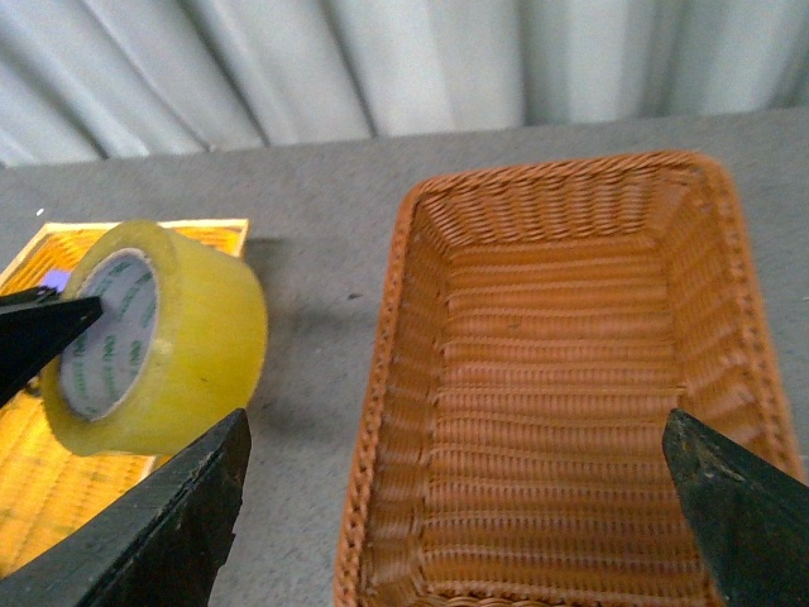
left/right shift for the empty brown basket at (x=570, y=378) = Right 0.111 m
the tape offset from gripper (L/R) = Left 0.101 m
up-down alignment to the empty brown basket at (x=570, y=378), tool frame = Down 0.155 m
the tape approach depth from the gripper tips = 0.105 m
